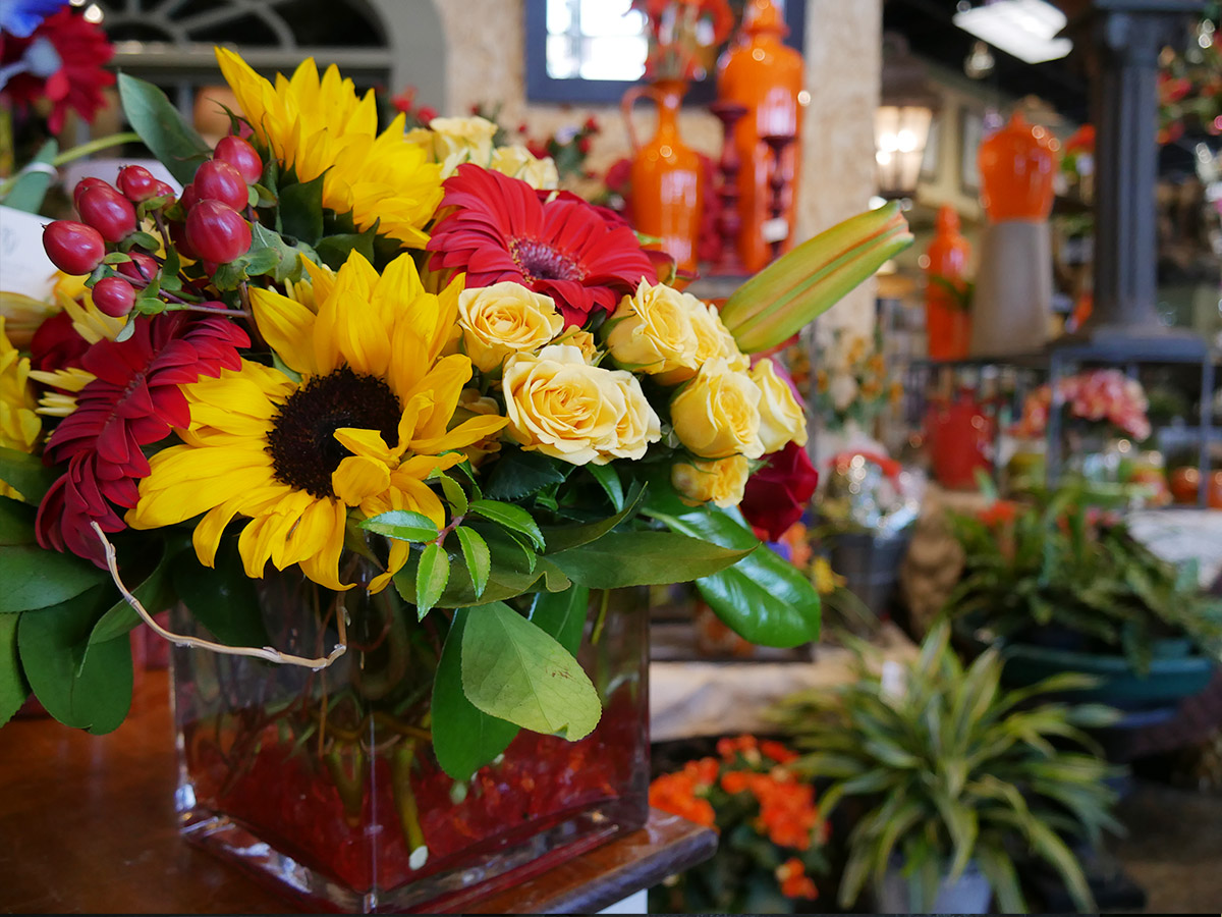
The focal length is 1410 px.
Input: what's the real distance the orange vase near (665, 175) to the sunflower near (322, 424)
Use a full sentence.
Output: The sunflower near (322, 424) lies at a distance from the orange vase near (665, 175) of about 136.1cm.
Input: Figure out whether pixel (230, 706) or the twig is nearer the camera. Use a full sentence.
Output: In this photo, of the twig and pixel (230, 706), the one closer to the camera is the twig.
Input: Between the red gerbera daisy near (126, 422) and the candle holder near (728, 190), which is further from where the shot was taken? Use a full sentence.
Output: Of the candle holder near (728, 190) and the red gerbera daisy near (126, 422), the camera is farther from the candle holder.
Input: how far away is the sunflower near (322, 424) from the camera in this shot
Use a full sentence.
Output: The distance from the camera to the sunflower near (322, 424) is 47.8cm.
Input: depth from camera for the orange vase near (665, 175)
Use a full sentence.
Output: In this image, the depth of the orange vase near (665, 175) is roughly 178.3cm.
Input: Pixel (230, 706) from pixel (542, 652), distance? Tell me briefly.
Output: Straight-line distance, pixel (230, 706) to pixel (542, 652): 16.1cm.
